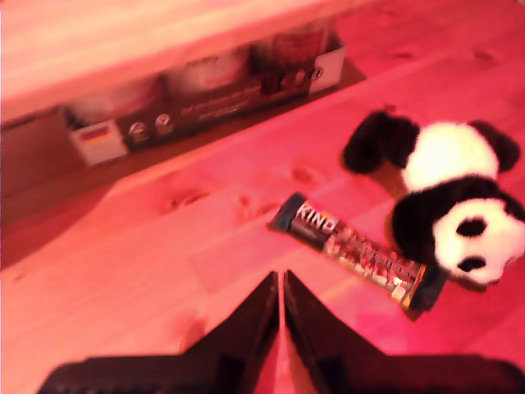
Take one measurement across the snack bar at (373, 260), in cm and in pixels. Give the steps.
Real size ≈ 15.9 cm
Edge pixels: (284, 203), (436, 301)
Size in pixels = √((436 − 284)² + (301 − 203)²) = 181 px
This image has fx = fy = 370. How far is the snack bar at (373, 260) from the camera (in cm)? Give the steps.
Distance from the camera = focal length × real size ÷ size in pixels = 370 × 15.9 ÷ 181 = 32.5 cm
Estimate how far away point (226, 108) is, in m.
0.422
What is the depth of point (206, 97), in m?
0.397
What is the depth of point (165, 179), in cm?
39.4
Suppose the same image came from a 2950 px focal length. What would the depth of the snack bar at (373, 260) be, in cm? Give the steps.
Distance from the camera = focal length × real size ÷ size in pixels = 2950 × 15.9 ÷ 181 = 259.1 cm
